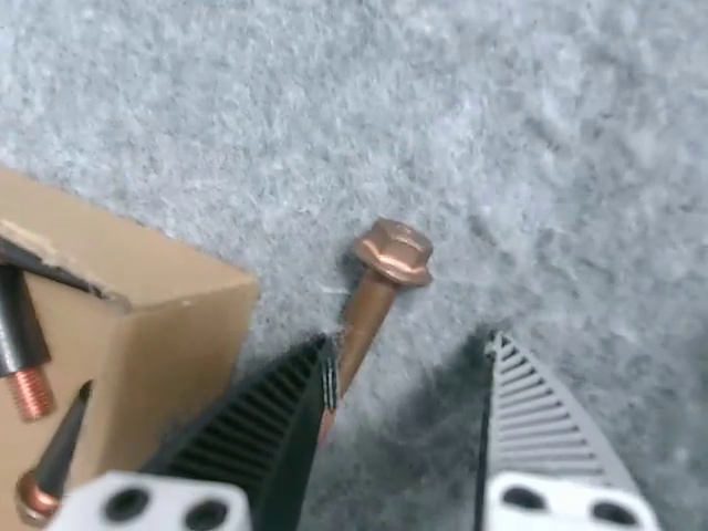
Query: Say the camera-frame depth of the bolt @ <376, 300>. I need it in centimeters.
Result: It's roughly 12.0 cm from the lens.
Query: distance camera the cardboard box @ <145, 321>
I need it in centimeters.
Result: Close to 9.5 cm.
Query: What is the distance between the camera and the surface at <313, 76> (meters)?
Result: Depth: 0.128 m.
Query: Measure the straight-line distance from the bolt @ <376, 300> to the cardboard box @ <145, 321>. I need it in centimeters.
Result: I'd say 5.2 cm.
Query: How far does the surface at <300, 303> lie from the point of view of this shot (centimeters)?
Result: It's roughly 13.6 cm from the lens.
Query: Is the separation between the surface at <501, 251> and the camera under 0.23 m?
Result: Yes
